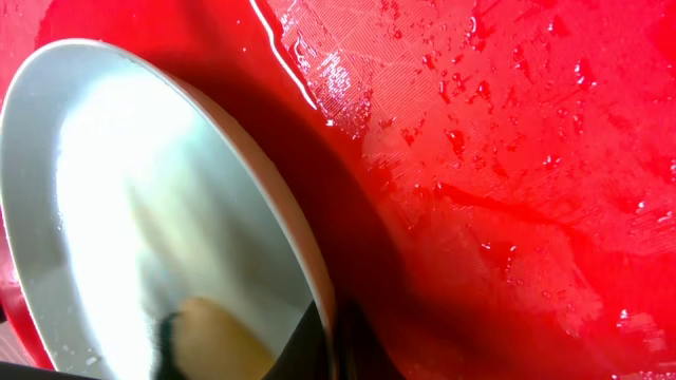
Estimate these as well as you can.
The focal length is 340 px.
Question: I want to know how far the point at (472,267) is from the point at (193,234). Give it in millimeters.
Answer: 93 mm.

Question: Check whether the distance from the camera to the point at (300,34) exceeds 39 mm. Write 1 for yes and 0 for no.
Answer: 1

Question: From the camera's point of view, which is nearer: the point at (193,234) or the point at (482,178)?
Answer: The point at (482,178).

Question: So is the point at (472,267) further from the camera than 180 mm, would you say? Write 1 for yes and 0 for no.
Answer: 0

Question: how much farther is the point at (216,57) compared to the point at (469,308)
Give it in millimeters.
Answer: 23 mm.

